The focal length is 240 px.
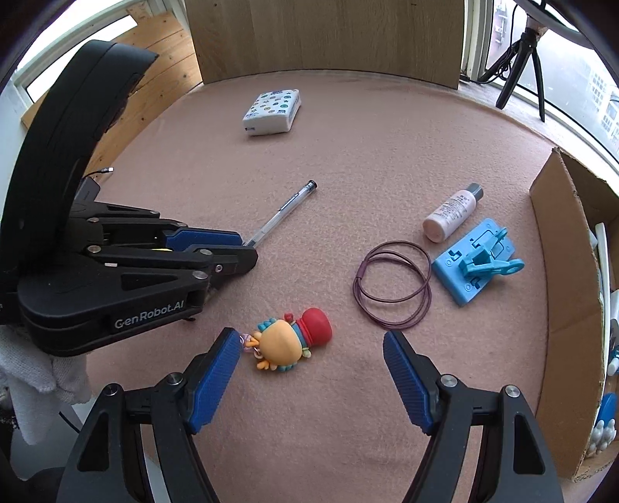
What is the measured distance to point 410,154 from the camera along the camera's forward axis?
194 millimetres

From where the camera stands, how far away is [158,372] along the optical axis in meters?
0.143

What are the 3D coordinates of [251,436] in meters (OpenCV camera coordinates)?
(-0.037, 0.104, 0.119)

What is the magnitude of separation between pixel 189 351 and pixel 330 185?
0.168 meters

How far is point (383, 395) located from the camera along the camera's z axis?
0.393ft

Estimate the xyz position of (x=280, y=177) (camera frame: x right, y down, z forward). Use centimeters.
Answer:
(-2.7, -8.2, 20.2)

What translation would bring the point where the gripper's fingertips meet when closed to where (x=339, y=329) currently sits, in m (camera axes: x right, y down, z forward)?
(0.016, 0.000, 0.011)

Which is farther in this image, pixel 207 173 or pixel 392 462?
pixel 207 173

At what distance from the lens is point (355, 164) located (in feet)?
0.643

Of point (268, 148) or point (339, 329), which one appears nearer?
point (339, 329)

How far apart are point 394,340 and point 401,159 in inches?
6.58

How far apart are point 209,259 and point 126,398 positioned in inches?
3.12

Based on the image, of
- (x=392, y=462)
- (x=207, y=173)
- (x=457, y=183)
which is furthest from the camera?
(x=207, y=173)

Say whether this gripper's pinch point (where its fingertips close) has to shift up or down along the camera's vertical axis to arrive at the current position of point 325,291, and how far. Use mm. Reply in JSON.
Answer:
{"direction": "up", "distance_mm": 22}

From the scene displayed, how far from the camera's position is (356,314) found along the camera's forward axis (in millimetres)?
143

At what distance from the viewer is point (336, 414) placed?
0.119 m

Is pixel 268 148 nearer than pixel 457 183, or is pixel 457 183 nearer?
pixel 457 183

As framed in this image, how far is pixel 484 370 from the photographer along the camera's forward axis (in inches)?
4.42

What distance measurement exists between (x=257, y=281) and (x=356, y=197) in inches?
3.89

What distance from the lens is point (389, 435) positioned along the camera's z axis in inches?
4.26

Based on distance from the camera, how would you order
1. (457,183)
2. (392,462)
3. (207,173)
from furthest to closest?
(207,173)
(457,183)
(392,462)

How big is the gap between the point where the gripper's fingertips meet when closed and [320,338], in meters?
0.006

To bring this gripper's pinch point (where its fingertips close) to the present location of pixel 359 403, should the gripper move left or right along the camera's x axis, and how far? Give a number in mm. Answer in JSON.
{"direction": "right", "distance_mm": 27}

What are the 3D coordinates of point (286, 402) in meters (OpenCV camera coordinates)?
(-0.014, 0.080, 0.126)

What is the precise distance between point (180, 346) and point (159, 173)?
23.2 centimetres

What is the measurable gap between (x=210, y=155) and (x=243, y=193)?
0.314 ft

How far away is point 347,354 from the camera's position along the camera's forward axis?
0.438 ft
